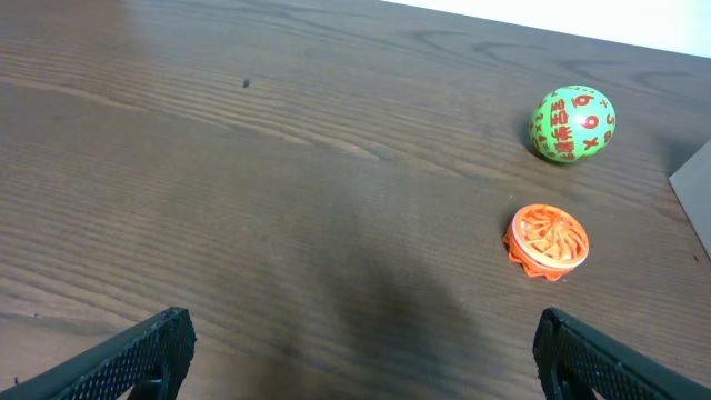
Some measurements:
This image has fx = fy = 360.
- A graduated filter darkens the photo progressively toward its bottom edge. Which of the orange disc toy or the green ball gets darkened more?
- the orange disc toy
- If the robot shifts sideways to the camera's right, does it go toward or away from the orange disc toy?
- toward
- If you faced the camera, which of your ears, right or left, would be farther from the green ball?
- right
